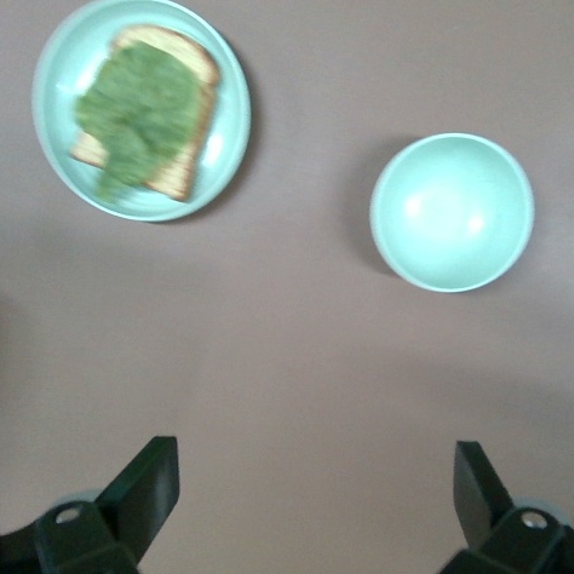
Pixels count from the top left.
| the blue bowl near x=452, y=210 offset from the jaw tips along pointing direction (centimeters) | 29 |
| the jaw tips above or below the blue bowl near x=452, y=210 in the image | below |
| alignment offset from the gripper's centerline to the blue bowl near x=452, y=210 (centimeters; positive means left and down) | -11, -11 |
